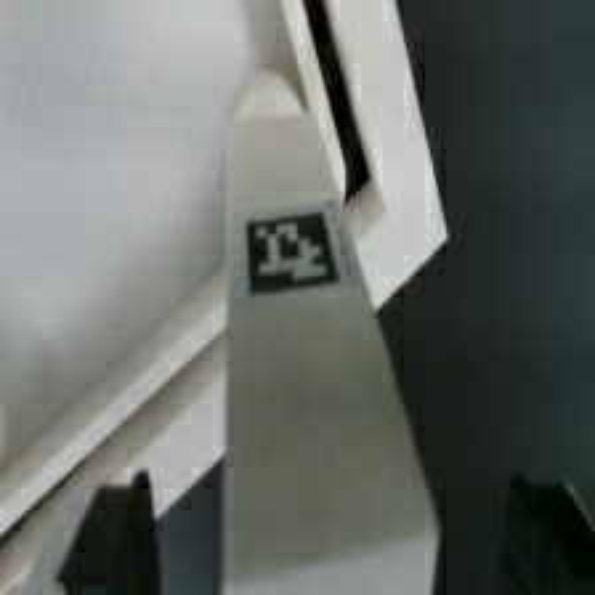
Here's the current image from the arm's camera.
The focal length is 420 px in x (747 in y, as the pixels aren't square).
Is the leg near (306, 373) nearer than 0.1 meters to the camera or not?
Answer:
yes
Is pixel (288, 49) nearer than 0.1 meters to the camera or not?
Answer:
no
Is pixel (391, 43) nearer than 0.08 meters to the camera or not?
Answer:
no
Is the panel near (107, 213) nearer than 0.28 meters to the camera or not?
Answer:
yes
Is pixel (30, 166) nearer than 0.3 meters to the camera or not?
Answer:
yes
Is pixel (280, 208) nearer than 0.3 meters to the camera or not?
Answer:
yes
